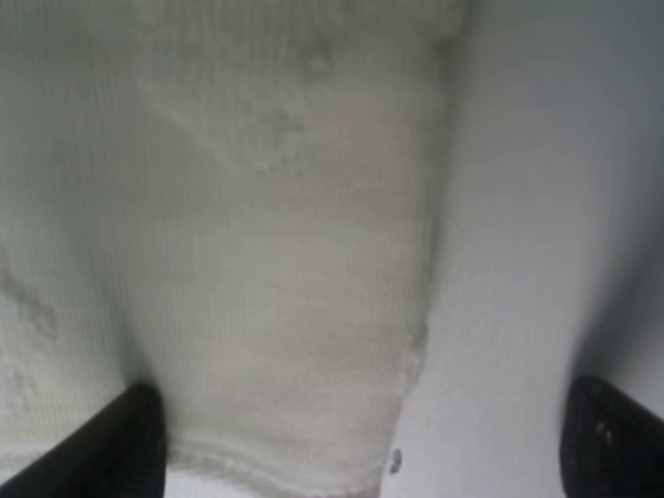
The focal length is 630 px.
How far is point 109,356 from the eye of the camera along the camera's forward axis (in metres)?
0.12

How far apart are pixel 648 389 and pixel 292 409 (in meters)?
0.07

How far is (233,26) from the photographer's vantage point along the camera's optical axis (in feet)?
0.30

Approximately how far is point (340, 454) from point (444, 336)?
0.03 metres

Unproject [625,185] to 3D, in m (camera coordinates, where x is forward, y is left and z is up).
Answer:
(0.101, -0.046, 0.010)

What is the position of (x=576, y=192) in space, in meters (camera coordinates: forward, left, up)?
(0.101, -0.039, 0.009)

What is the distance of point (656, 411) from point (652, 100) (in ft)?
0.20

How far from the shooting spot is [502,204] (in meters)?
0.10

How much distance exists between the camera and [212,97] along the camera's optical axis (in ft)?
0.31

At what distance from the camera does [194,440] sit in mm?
125

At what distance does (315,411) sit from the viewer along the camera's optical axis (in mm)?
121

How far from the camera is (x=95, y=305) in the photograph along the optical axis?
4.39 inches

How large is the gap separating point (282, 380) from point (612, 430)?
0.06 meters

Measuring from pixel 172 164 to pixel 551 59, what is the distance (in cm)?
5.9

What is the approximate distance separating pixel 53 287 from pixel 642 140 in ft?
0.33

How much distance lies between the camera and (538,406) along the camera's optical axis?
120 millimetres

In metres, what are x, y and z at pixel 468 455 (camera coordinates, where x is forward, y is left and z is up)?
(0.126, -0.027, -0.042)

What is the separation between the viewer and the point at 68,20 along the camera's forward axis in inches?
3.58
